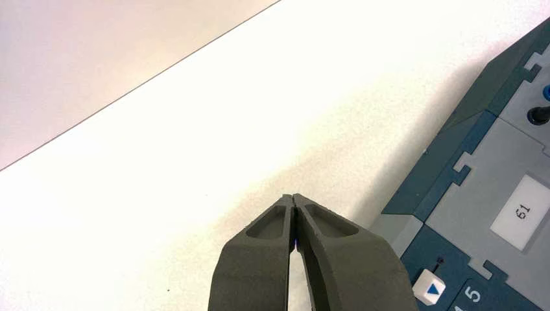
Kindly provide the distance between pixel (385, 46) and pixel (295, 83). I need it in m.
~0.114 m
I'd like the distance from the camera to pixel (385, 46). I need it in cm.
~32.5 cm
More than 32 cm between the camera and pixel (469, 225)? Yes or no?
no
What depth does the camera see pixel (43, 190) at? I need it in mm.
~317 mm
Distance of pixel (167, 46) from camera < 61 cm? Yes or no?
yes
